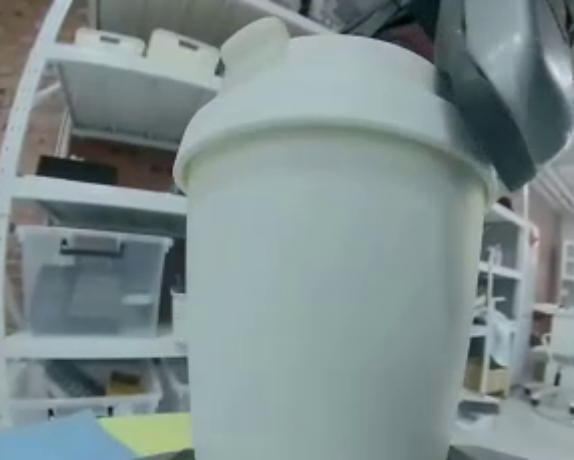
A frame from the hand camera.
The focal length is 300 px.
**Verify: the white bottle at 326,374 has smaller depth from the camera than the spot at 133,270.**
yes

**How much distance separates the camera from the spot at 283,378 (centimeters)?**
Roughly 5.9 centimeters.

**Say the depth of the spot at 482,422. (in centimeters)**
Close to 142.1 centimeters.

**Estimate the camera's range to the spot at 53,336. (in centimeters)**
Looks like 71.6 centimeters.

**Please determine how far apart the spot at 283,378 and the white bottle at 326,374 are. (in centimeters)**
It's about 0.9 centimeters.

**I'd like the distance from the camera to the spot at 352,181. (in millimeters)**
Close to 61 millimeters.

